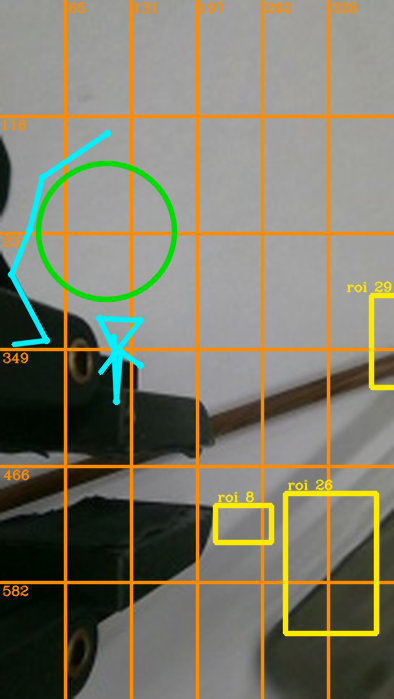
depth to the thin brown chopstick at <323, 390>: 16 cm
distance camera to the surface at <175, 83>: 15 cm
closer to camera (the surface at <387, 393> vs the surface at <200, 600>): the surface at <200, 600>
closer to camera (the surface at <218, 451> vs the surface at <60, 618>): the surface at <60, 618>
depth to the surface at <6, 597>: 7 cm
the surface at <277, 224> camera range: 16 cm
